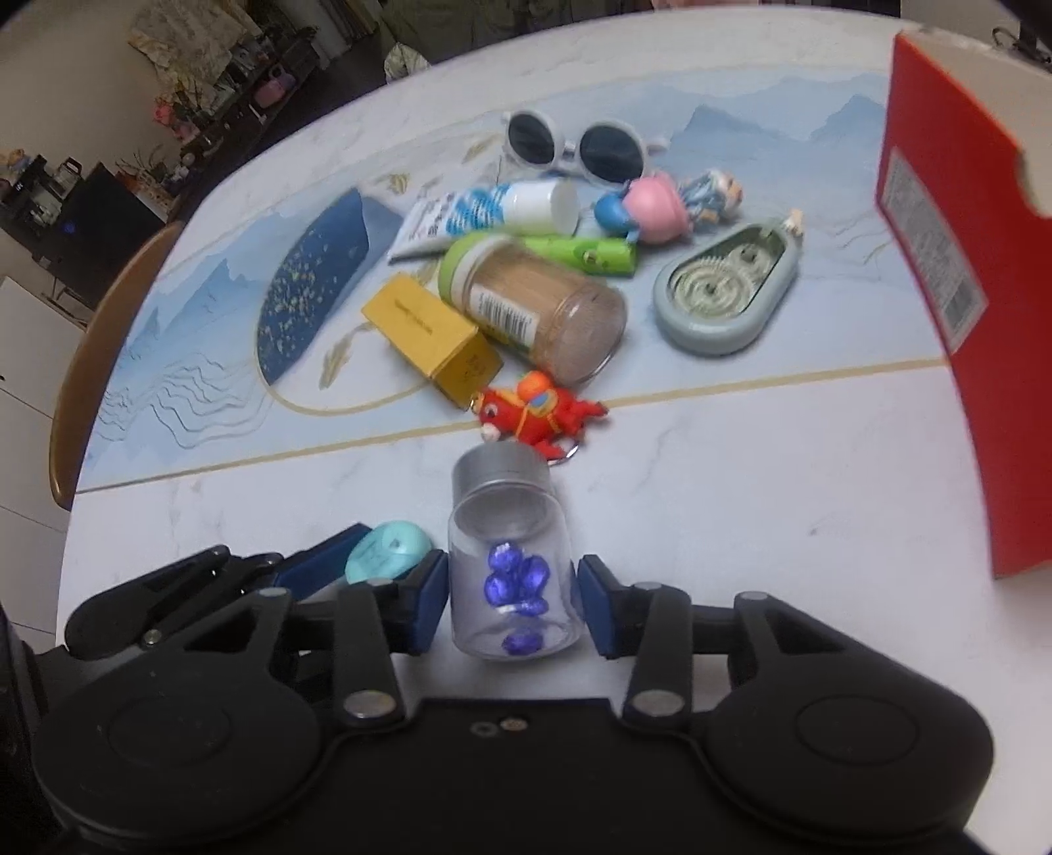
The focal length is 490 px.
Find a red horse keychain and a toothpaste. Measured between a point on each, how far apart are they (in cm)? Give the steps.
Red horse keychain: pixel (534, 414), depth ≈ 19.8 cm
Toothpaste: pixel (524, 206), depth ≈ 22.9 cm
Gap in the image plane ≈ 11.0 cm
Depth gap = 22.9 - 19.8 = 3.1 cm
Total distance = √(gap in the image plane² + depth gap²) = √(11.0² + 3.1²) = 11.4 cm
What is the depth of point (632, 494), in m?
0.187
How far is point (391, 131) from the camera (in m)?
0.388
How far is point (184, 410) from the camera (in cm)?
33.1
